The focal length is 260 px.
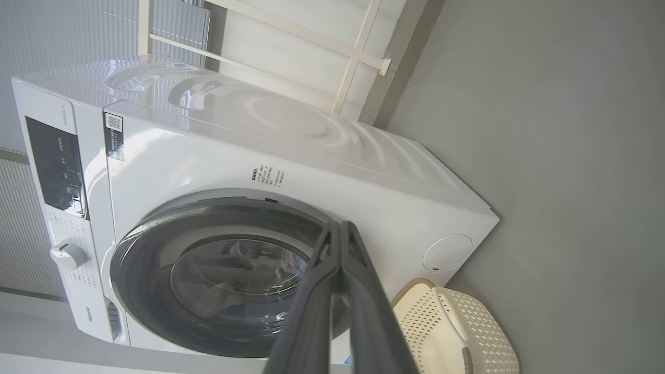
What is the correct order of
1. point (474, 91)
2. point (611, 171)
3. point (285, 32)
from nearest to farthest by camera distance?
point (611, 171)
point (474, 91)
point (285, 32)

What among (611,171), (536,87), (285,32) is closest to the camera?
(611,171)

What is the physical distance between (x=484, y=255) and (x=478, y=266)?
26 millimetres

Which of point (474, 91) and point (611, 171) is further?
point (474, 91)

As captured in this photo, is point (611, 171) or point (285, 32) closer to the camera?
point (611, 171)

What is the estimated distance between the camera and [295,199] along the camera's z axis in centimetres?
39.0

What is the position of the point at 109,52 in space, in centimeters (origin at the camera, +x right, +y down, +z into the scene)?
(-85.0, -51.4, 91.6)

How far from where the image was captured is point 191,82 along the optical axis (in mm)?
485

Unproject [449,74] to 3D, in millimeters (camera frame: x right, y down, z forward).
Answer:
(350, -338, 747)

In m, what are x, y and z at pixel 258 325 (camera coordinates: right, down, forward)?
(-0.167, 0.314, 0.568)

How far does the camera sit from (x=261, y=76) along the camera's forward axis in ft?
3.365

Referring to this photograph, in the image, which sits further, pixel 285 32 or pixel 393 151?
pixel 285 32

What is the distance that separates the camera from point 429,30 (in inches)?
34.59

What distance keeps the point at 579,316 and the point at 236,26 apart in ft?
3.975

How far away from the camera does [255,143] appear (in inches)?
14.41

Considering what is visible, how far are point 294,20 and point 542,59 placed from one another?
837mm

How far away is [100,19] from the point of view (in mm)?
862

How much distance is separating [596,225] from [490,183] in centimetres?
20.3

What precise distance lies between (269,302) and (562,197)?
0.612m

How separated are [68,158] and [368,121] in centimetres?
91.5

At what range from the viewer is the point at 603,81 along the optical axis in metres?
0.357

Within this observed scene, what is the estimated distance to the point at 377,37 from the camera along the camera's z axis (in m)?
1.048

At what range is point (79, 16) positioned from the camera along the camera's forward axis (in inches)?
33.42
